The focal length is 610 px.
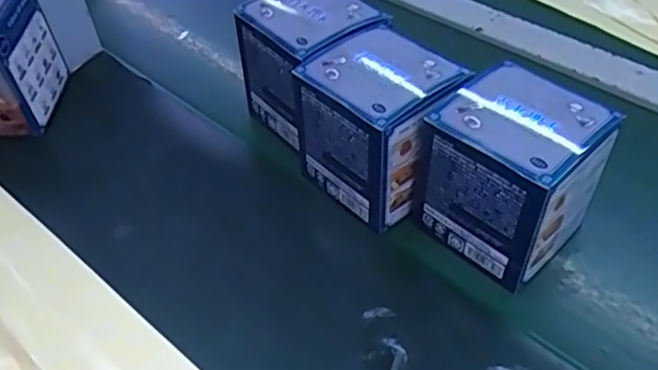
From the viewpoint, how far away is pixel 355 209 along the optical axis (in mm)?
404

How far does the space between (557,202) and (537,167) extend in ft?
0.090

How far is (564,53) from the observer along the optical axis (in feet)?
1.797

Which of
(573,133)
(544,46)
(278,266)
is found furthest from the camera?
(544,46)

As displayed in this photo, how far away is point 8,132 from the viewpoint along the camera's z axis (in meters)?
0.489

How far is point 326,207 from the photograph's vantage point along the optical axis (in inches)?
16.66

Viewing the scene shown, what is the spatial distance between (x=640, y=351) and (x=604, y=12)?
1.223 feet

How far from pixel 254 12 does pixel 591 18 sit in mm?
354

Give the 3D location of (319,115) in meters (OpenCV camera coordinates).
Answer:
(-0.006, -0.043, 0.381)

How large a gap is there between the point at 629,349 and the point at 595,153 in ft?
0.368

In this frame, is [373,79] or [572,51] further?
[572,51]

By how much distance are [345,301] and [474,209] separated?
0.095m

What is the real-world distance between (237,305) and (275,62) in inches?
6.47

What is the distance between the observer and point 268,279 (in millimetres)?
402

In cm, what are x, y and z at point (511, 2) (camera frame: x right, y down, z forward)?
(19.6, -19.6, 65.4)

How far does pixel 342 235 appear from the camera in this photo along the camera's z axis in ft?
1.344

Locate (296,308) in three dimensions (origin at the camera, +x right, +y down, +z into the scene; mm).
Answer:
(-20, 77, 379)

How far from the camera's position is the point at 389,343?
13.47 inches

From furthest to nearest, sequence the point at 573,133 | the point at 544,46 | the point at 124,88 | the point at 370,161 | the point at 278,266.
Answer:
the point at 544,46 → the point at 124,88 → the point at 278,266 → the point at 370,161 → the point at 573,133

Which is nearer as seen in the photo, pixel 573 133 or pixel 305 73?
pixel 573 133

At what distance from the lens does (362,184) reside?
38.0cm

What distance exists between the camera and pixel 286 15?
16.71 inches

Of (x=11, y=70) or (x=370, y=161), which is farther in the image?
(x=11, y=70)
